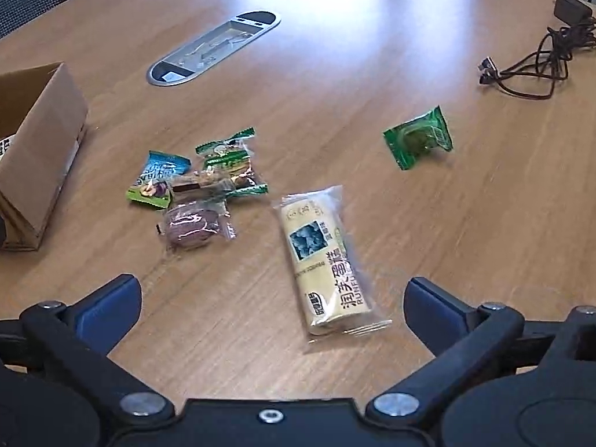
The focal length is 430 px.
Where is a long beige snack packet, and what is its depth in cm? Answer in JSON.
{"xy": [326, 260], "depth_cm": 30.9}
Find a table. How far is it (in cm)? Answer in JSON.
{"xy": [375, 26], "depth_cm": 61.7}
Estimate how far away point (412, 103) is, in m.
0.475
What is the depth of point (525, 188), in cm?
36.6
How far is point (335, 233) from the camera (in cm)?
32.3
